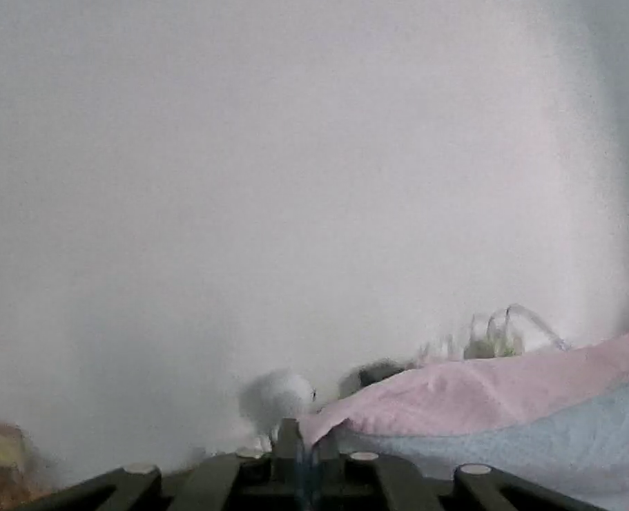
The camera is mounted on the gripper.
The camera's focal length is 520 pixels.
From the camera, how far is point column 375, row 259, in mm? Leave out the unit.
=> 850
What's the distance from my viewpoint to point column 574, row 228, in mm? Leave out the unit.
=> 906
Based on this photo, what's the distance between point column 190, row 339 and point column 110, row 427, in mm? Leave out the unit.
=> 212
Give the depth of point column 254, row 266 relative to the camera. Measure in mm. Leave out the unit.
=> 823
